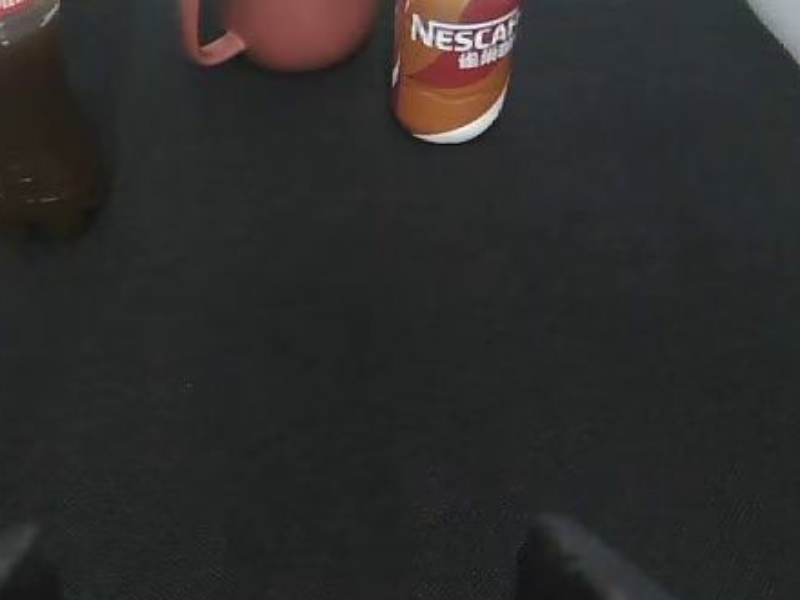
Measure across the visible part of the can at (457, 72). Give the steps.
True span ≈ 4.8 cm
Edge pixels: (391, 72), (510, 72)
Span in pixels = 510 - 391 = 119 px
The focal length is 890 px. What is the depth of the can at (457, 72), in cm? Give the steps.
Distance from the camera = focal length × true span / span in pixels = 890 × 4.8 / 119 = 35.9 cm
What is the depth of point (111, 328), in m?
0.328
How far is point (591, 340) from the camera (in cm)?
31.8
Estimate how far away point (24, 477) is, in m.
0.292
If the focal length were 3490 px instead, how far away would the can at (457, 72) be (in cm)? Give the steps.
Distance from the camera = focal length × true span / span in pixels = 3490 × 4.8 / 119 = 140.8 cm
